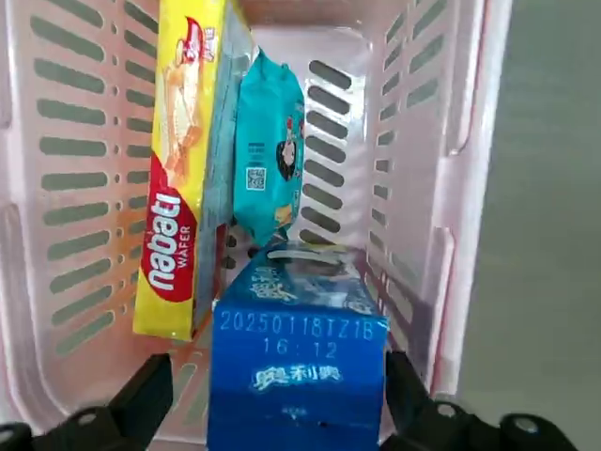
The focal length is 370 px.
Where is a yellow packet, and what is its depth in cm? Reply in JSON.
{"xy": [203, 33], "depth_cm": 17.9}
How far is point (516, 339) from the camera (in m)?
0.295
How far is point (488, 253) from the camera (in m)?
0.285
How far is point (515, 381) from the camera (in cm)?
30.1
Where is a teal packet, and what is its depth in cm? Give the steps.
Location: (269, 124)
Edges: (265, 244), (273, 62)
Span in pixels = √((273 - 265)² + (244 - 62)²) = 182 px
Actual span ≈ 11.7 cm
Distance from the camera = focal length × actual span / span in pixels = 370 × 11.7 / 182 = 23.8 cm
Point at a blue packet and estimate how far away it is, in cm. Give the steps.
Location: (301, 331)
Edges: (213, 344), (383, 353)
Span in pixels = √((383 - 213)² + (353 - 344)²) = 170 px
Actual span ≈ 5.6 cm
Distance from the camera = focal length × actual span / span in pixels = 370 × 5.6 / 170 = 12.2 cm
